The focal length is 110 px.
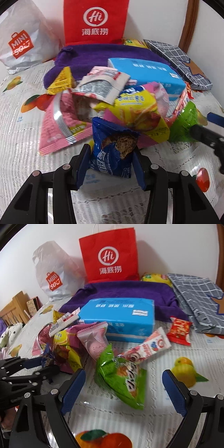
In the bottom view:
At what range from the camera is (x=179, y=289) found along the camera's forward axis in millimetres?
253

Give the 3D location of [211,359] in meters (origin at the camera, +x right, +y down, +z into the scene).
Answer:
(0.196, 0.045, 0.137)

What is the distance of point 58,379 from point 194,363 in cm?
25.4

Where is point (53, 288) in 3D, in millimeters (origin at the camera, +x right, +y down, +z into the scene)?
(-294, -236, 433)

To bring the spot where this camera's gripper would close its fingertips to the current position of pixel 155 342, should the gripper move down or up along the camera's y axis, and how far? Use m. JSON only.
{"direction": "up", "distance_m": 0.033}

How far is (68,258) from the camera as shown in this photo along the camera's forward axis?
1.214 feet

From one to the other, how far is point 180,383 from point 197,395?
0.021 meters

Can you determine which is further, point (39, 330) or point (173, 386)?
point (39, 330)

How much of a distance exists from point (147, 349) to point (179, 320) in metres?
0.108

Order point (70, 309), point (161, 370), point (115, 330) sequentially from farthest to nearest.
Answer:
point (70, 309) → point (115, 330) → point (161, 370)

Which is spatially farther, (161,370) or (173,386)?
(161,370)

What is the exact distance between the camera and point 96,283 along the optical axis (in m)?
0.431

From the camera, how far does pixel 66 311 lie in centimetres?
31.1

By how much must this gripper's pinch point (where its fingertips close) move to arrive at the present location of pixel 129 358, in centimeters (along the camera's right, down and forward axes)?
(1.1, -0.9, 3.0)

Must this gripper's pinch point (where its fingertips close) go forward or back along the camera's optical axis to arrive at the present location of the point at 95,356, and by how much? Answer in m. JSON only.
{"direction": "forward", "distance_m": 0.046}

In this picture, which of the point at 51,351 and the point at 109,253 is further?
the point at 109,253

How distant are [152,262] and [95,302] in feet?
1.319

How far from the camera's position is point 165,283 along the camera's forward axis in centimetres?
33.8

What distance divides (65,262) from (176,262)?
1.699 ft

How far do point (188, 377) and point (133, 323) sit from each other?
0.130 metres

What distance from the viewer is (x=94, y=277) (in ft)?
1.384

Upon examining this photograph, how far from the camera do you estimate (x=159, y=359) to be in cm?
16.9

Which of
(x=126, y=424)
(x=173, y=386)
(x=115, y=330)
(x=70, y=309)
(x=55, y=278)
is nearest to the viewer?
(x=173, y=386)

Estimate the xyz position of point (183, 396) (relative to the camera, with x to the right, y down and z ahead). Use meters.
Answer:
(0.052, 0.046, 0.056)

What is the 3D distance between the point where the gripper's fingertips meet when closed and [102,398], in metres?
0.058

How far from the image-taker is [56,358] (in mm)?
165

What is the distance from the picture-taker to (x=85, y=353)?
0.196 metres
